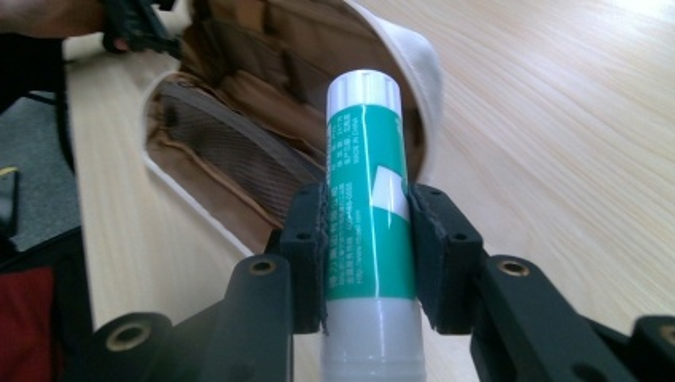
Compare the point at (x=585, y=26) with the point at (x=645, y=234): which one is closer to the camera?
The point at (x=645, y=234).

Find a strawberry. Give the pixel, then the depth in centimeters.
No strawberry visible.

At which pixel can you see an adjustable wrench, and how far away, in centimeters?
Not in view.

